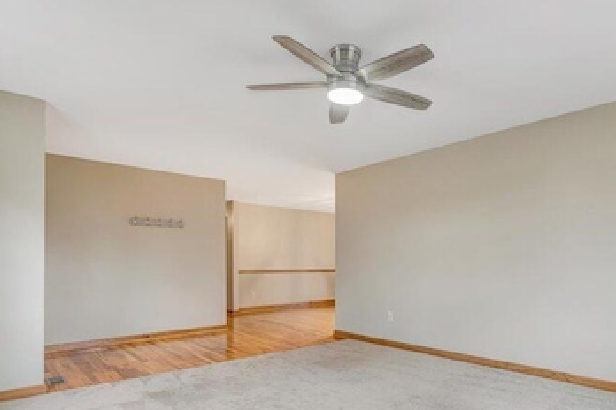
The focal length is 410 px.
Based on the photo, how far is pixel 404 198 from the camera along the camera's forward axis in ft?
15.7

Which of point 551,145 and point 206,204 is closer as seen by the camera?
point 551,145

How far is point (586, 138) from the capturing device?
311 centimetres

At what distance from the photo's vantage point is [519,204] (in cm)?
354

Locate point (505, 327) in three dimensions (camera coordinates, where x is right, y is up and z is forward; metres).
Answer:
(1.89, -1.17, 3.46)

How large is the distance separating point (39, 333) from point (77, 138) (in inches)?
80.3

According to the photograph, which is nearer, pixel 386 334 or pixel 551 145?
pixel 551 145

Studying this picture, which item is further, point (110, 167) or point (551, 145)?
point (110, 167)

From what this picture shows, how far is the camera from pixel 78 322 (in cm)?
524

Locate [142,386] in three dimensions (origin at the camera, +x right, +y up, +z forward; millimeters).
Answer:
(-1313, -1517, 3423)

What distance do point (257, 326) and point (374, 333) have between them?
2241mm

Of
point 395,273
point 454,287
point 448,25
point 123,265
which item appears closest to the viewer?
point 448,25

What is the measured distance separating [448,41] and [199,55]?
4.88 feet

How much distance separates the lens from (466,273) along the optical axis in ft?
12.9

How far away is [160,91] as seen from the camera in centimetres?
339

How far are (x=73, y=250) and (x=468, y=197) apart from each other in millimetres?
4611

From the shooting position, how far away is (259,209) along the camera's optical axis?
27.8 ft

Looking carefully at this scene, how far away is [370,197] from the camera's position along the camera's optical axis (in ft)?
17.2

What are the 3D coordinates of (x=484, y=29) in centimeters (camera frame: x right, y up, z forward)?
(97, 93, 223)

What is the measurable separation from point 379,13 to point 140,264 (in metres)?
4.69

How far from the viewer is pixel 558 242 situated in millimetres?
3171

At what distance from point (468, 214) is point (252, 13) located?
2.75 m

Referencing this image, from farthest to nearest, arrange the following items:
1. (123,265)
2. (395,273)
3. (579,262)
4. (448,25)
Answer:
1. (123,265)
2. (395,273)
3. (579,262)
4. (448,25)
